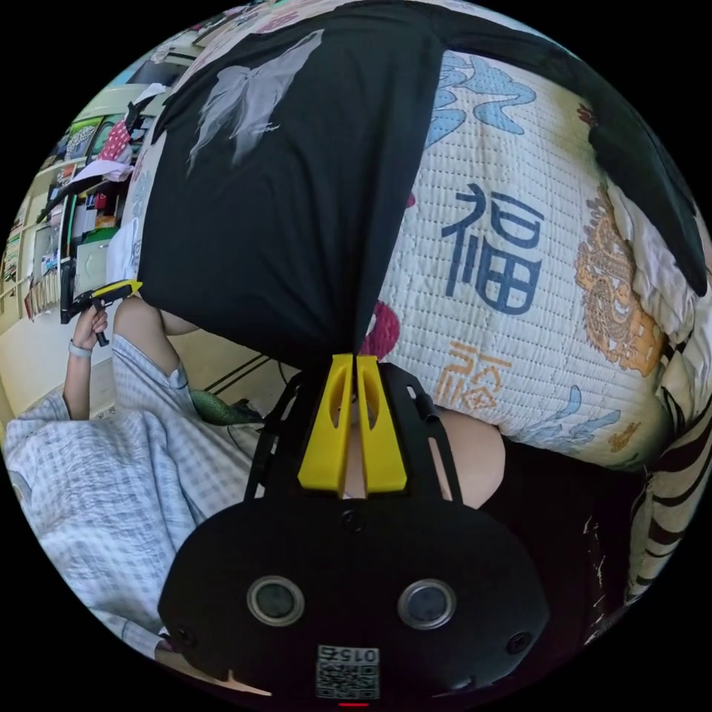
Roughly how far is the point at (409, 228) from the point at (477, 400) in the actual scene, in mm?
139 millimeters
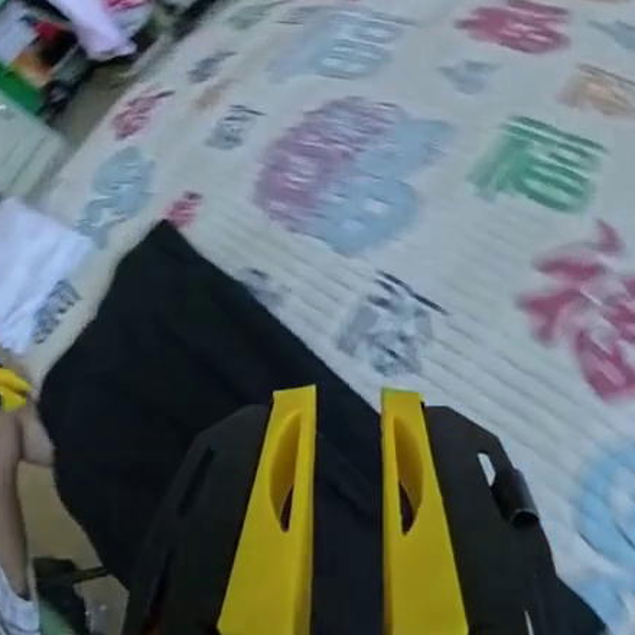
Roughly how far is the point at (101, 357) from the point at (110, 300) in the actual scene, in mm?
62 millimeters
